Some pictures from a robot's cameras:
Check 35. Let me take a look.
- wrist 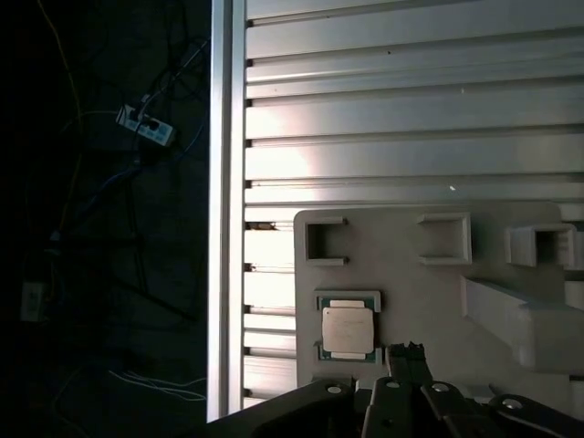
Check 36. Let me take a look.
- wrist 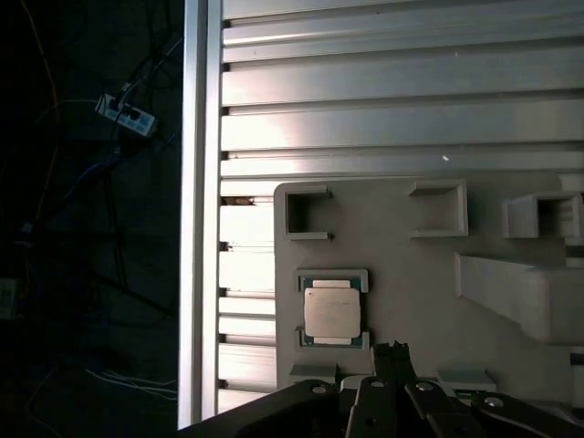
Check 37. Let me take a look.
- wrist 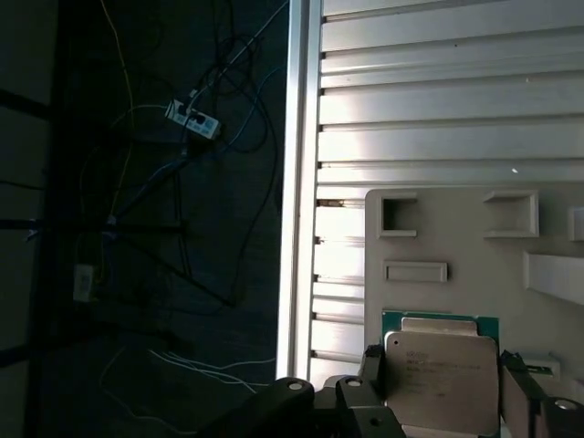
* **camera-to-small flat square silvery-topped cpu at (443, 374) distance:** 14.6 cm.
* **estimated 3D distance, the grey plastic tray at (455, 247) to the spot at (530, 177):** 8.9 cm.
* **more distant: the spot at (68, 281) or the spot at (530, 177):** The spot at (68, 281).
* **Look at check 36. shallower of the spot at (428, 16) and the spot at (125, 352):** The spot at (428, 16).
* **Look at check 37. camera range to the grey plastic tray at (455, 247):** 32.8 cm.
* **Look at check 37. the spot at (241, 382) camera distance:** 124.3 cm.
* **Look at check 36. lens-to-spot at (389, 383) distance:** 11.1 cm.
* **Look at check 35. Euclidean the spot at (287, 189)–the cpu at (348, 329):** 13.3 cm.
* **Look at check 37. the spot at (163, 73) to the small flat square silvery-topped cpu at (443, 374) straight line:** 151.2 cm.
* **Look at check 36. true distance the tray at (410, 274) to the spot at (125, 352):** 120.1 cm.
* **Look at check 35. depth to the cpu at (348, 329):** 29.7 cm.
